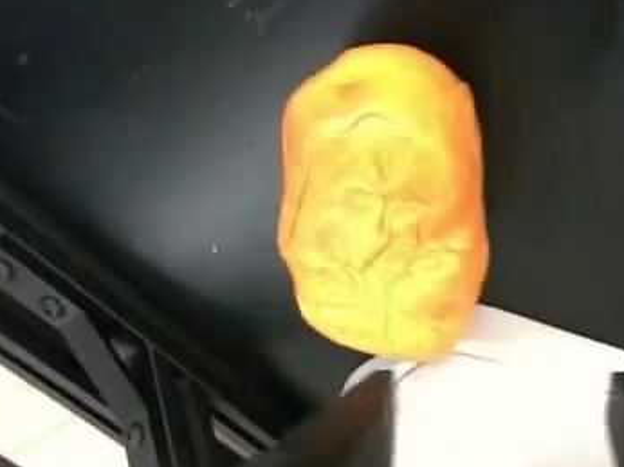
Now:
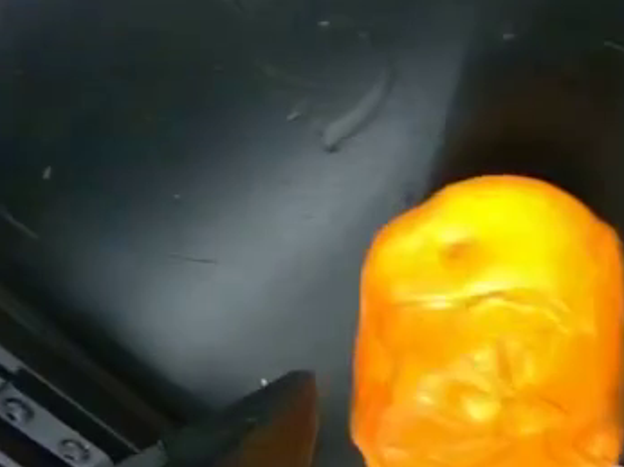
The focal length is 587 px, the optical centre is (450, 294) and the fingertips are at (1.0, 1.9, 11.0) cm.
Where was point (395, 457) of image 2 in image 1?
[310, 257]
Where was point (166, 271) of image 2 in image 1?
[133, 158]
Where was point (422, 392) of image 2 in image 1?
[325, 198]
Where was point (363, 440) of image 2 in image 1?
[286, 248]
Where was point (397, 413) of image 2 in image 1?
[308, 217]
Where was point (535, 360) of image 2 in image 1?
[401, 163]
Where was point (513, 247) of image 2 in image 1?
[382, 83]
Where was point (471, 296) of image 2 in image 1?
[355, 118]
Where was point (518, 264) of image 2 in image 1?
[386, 94]
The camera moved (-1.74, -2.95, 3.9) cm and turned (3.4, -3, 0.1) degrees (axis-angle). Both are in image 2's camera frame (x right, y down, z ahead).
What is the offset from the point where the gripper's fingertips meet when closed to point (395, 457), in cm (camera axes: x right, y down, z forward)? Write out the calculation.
Same point in image 1: (310, 257)
Lens distortion: small
Without the rotation = (310, 257) rotated by (-3.4, 3, -0.1) degrees = (342, 292)
Shift in y = 292 - 457 = -165 px
Pixels from centre = 292 - 294 = -2 px
Depth = (focal length · move down - pixels from centre · move ahead) / shift = (587 · (-2.95) - (-2) · 3.9) / (-165) = (-1731.65 - (-7.8)) / (-165) = -1723.85 / (-165) = 10.4 cm
Right of the camera = (x - centre x) · depth / focal length = (395 - 450) · 10.4 / 587 = -1.0 cm
Down from the camera = (y - centre y) · depth / focal length = (457 - 294) · 10.4 / 587 = 2.9 cm
Offset = (right, down, depth) - fingertips = (-1.0, 2.9, 10.4) - (1.0, 1.9, 11.0) = (-2.0, 1.0, -0.6) cm
Would the fingertips close on that exact spot? yes
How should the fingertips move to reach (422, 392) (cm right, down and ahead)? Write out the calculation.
Same point in image 1: (325, 198)
Lens distortion: small
Without the rotation = (325, 198) rotated by (-3.4, 3, -0.1) degrees = (358, 234)
Shift in y = 234 - 392 = -158 px
Pixels from centre = 234 - 294 = -60 px
Depth = (focal length · move down - pixels from centre · move ahead) / shift = (587 · (-2.95) - (-60) · 3.9) / (-158) = (-1731.65 - (-234)) / (-158) = -1497.65 / (-158) = 9.5 cm
Right of the camera = (x - centre x) · depth / focal length = (422 - 450) · 9.5 / 587 = -0.5 cm
Down from the camera = (y - centre y) · depth / focal length = (392 - 294) · 9.5 / 587 = 1.6 cm
Offset = (right, down, depth) - fingertips = (-0.5, 1.6, 9.5) - (1.0, 1.9, 11.0) = (-1.5, -0.3, -1.5) cm
Would the fingertips close on that exact spot? yes
